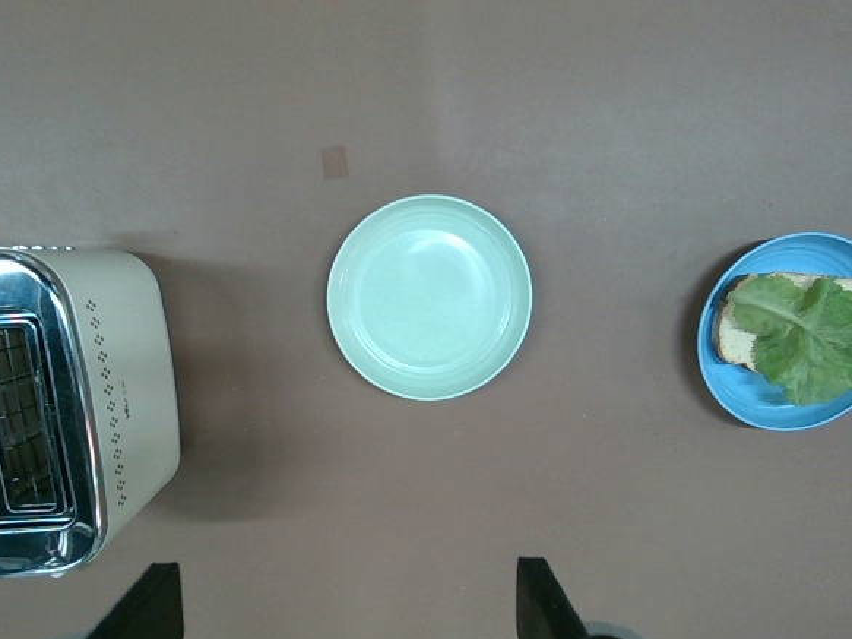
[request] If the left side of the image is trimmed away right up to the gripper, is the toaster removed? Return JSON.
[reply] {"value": "yes"}
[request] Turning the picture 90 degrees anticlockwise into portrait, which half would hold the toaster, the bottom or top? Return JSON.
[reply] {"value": "bottom"}
